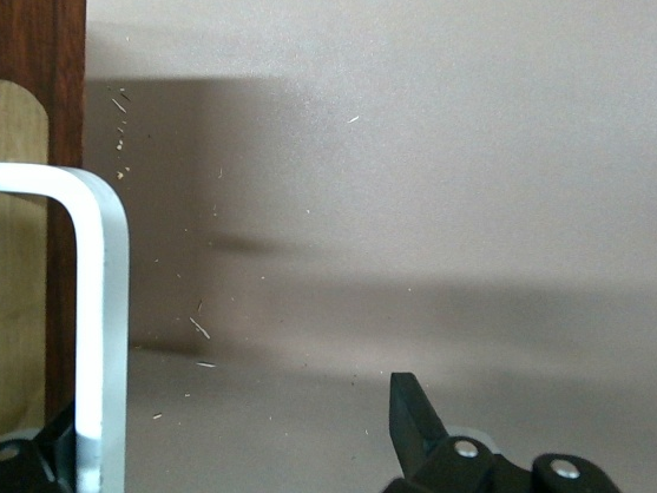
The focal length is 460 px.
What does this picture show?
It shows a grey surface dotted with small bits of debris, with a curved metal bar and wood on the left and black gripper parts at the bottom.
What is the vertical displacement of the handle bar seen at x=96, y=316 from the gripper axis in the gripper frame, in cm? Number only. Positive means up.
4.2
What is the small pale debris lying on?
The grey surface
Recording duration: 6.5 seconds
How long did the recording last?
The recording lasted 6.5 seconds.
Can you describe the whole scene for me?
A smooth grey surface fills most of the view, with small pale bits of debris scattered over it and soft shadows across it. On the left, a curved silvery metal bar stands in front of dark and light wood. Black gripper parts with round metal fasteners show along the bottom edge.
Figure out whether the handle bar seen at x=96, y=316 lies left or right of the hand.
left
